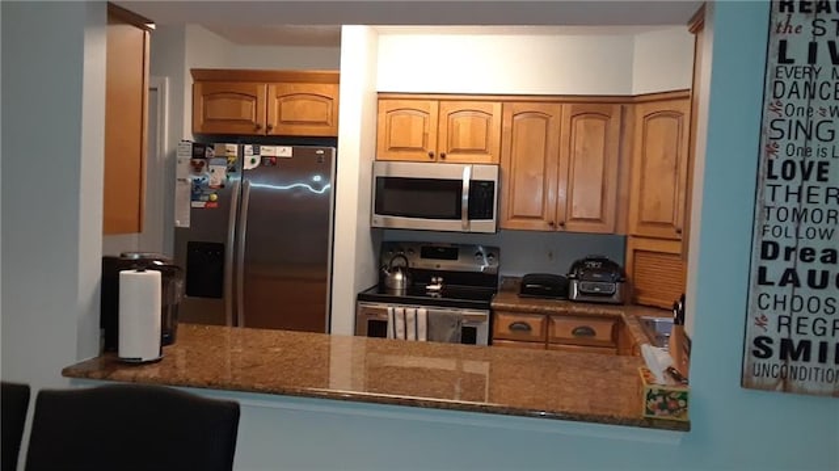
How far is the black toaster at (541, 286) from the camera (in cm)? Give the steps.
Endpoints: (519, 283), (568, 287)
Real size ≈ 29.4 cm
Size in pixels = √((568 - 519)² + (287 - 283)²) = 49 px
Focal length ≈ 680 px
Distance from the camera = focal length × real size / size in pixels = 680 × 29.4 / 49 = 408.0 cm
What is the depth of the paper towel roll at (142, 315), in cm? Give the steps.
Endpoints: (140, 270), (139, 362)
Real size ≈ 28.5 cm
Size in pixels = √((140 - 139)² + (362 - 270)²) = 92 px
Distance from the camera = focal length × real size / size in pixels = 680 × 28.5 / 92 = 210.7 cm
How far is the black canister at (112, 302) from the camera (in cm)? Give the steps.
Endpoints: (114, 255), (114, 352)
Real size ≈ 32.0 cm
Size in pixels = 352 - 255 = 97 px
Distance from the camera = focal length × real size / size in pixels = 680 × 32.0 / 97 = 224.3 cm
